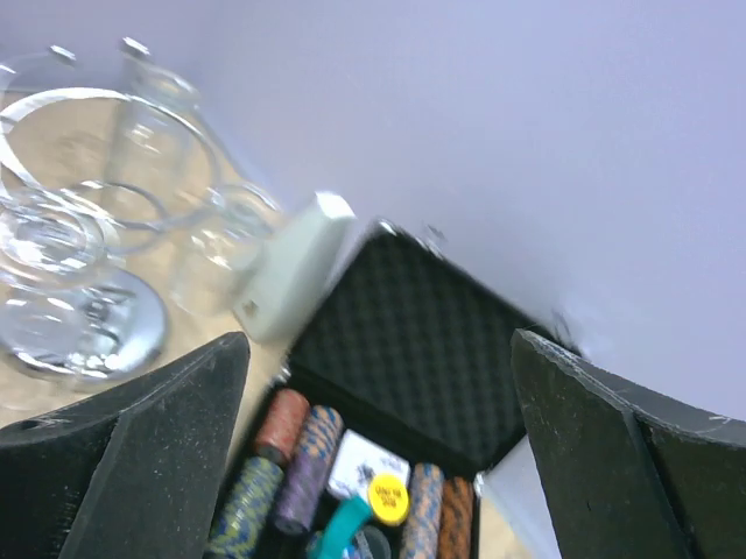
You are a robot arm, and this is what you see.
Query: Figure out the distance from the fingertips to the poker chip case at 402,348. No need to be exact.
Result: 38 cm.
